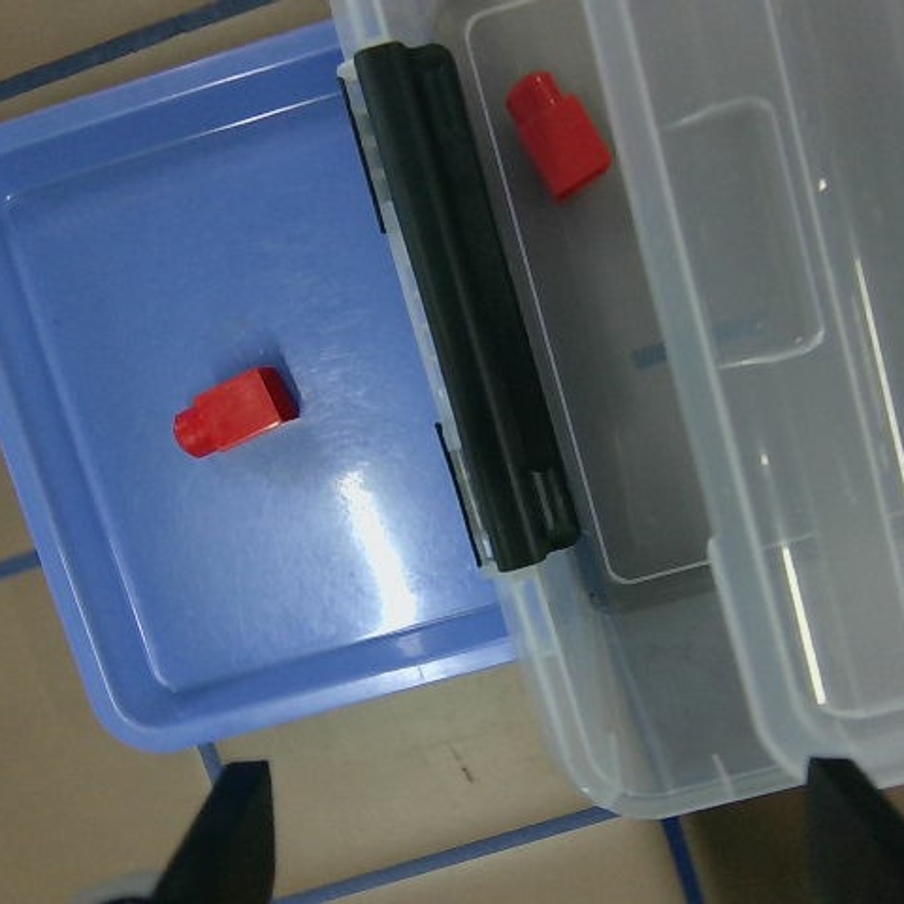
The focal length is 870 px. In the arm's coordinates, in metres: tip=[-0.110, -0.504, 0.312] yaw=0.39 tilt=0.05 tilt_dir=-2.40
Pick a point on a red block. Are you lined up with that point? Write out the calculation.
Red block: at (251, 403)
Going straight down, the gripper lands at: (530, 572)
Error right in the picture ≈ -0.141 m
Error up in the picture ≈ 0.049 m
Picture right, in the arm's axes = (cos(yaw), sin(yaw)) = (cos(0.39), sin(0.39)) = (0.925, 0.380)
Picture up, in the arm's axes = (-sin(yaw), cos(yaw)) = (-0.380, 0.925)
Move = error right · picture right + error up · picture up = -0.141 · (0.925, 0.380) + 0.049 · (-0.380, 0.925) = (-0.149, -0.008) m
Goal = tip + move = (-0.110, -0.504) + (-0.149, -0.008) = (-0.259, -0.512) m
Distance to move = √((-0.149)² + (-0.008)²) = 0.149 m
Lined up (within 0.02 m)? 0.149 ≥ 0.02, so no
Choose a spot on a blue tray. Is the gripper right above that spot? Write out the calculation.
Blue tray: at (166, 234)
Going straight down, the gripper lands at: (530, 572)
Error right in the picture ≈ -0.190 m
Error up in the picture ≈ 0.138 m
Picture right, in the arm's axes = (cos(yaw), sin(yaw)) = (cos(0.39), sin(0.39)) = (0.925, 0.380)
Picture up, in the arm's axes = (-sin(yaw), cos(yaw)) = (-0.380, 0.925)
Move = error right · picture right + error up · picture up = -0.190 · (0.925, 0.380) + 0.138 · (-0.380, 0.925) = (-0.228, 0.055) m
Goal = tip + move = (-0.110, -0.504) + (-0.228, 0.055) = (-0.338, -0.449) m
Distance to move = √((-0.228)² + 0.055²) = 0.235 m
Lined up (within 0.02 m)? 0.235 ≥ 0.02, so no
